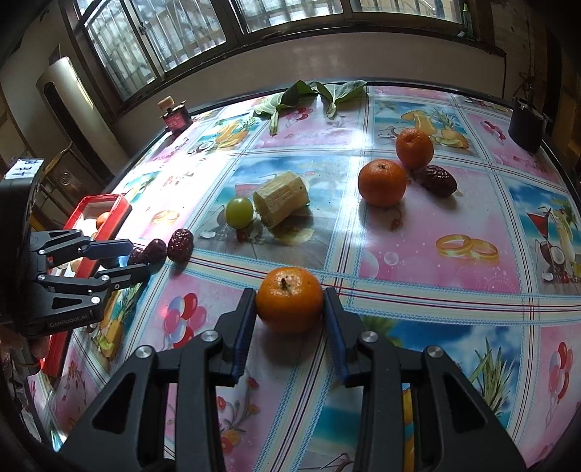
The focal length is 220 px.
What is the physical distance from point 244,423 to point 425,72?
48.83 inches

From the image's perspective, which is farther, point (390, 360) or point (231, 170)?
point (231, 170)

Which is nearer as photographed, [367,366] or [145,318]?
[367,366]

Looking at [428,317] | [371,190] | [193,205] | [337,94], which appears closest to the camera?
[428,317]

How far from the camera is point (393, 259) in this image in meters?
0.131

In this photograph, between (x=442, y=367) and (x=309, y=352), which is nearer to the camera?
(x=442, y=367)

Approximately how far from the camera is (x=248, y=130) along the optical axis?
0.996 feet

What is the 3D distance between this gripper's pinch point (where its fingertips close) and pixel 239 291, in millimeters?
39

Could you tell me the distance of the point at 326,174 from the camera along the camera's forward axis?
0.195 metres

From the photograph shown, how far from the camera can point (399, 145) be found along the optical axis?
0.164m

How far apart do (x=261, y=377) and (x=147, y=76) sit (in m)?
1.947

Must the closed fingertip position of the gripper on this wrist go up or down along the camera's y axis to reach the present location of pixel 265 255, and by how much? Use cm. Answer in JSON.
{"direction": "up", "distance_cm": 2.5}

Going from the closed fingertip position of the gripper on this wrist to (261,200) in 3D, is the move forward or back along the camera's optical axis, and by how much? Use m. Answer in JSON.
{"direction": "forward", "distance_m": 0.027}

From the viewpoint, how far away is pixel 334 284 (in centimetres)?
13.3

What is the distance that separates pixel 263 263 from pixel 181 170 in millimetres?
227

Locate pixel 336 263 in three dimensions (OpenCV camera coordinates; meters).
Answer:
(0.031, 0.016, 0.141)

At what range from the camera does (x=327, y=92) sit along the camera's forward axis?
0.878 feet

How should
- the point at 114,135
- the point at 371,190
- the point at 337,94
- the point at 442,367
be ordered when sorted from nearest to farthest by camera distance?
the point at 442,367, the point at 371,190, the point at 337,94, the point at 114,135

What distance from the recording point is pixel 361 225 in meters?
0.152

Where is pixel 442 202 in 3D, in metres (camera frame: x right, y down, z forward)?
(0.122, -0.029, 0.144)

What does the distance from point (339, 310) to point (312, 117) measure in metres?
0.269

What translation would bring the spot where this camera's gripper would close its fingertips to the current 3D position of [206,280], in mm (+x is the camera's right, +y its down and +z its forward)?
(-63, -5, 30)

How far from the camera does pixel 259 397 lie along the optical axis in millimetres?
103

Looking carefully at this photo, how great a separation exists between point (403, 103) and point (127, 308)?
16.59 inches

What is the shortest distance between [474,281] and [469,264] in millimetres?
13

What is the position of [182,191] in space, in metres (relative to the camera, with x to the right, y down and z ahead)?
(-0.129, -0.058, 0.250)

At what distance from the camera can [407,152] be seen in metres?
0.158
